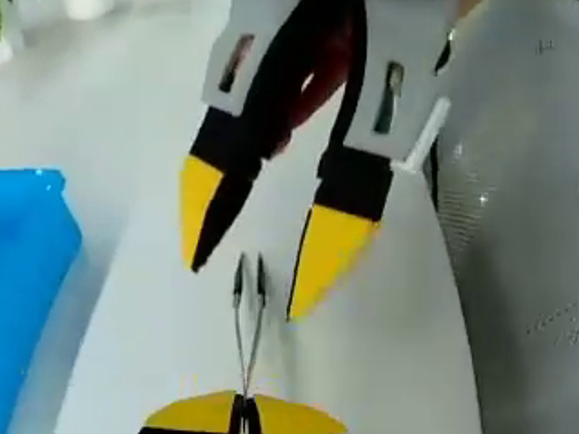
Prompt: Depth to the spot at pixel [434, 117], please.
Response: 11.4 cm

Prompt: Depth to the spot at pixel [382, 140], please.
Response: 12.0 cm

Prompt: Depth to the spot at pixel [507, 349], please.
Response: 18.2 cm

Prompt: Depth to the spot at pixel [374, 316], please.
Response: 19.5 cm

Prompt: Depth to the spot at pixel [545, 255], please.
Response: 19.8 cm

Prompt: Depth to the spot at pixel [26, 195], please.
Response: 21.1 cm

